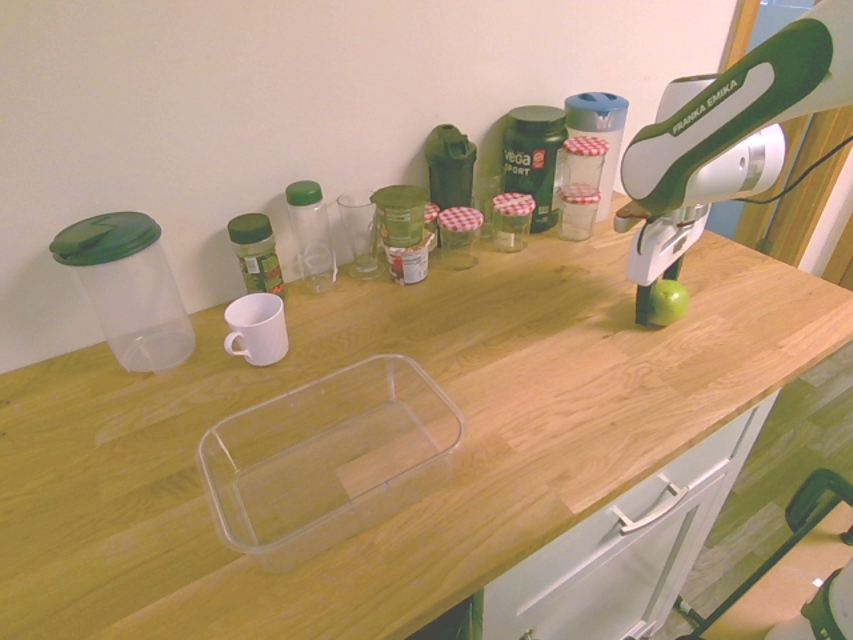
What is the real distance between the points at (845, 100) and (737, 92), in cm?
7.8
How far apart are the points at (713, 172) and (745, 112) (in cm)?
11.2
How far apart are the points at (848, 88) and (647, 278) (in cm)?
32.1
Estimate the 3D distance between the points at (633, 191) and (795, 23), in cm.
21.0
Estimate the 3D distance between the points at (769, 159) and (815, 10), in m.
0.19
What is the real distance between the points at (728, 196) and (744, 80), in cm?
17.0
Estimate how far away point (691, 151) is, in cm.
51.6
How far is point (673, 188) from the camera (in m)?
0.56
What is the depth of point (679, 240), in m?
0.74
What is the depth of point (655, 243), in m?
0.68
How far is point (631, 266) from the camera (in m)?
0.71
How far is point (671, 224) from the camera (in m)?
0.70
